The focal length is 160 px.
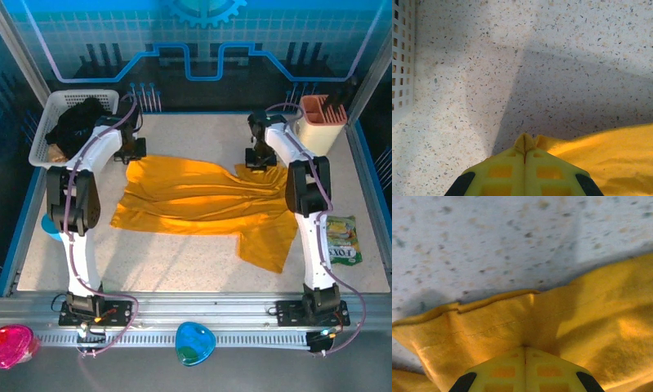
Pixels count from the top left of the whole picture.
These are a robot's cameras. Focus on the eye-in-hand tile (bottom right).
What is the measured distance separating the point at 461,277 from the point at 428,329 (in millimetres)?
34

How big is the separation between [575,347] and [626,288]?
40mm

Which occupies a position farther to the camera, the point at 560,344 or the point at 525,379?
the point at 560,344

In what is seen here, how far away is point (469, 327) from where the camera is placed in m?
0.085

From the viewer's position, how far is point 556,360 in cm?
7.3

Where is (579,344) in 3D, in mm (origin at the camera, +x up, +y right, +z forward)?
(-27, 31, 89)

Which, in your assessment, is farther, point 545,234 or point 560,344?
point 560,344

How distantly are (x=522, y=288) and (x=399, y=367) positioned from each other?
99 mm

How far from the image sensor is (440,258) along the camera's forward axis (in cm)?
7.5

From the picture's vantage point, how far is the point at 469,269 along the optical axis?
76 mm

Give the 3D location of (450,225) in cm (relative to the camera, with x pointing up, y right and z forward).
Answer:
(3.1, -3.2, 6.9)

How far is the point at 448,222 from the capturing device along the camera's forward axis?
69 mm

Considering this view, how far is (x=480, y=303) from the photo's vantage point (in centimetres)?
8.2

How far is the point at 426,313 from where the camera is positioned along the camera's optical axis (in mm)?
83

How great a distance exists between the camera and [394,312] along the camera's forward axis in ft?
0.286

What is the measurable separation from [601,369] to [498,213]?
0.331 feet

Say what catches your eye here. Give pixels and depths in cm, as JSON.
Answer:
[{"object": "yellow cloth", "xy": [494, 322], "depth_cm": 8.4}]
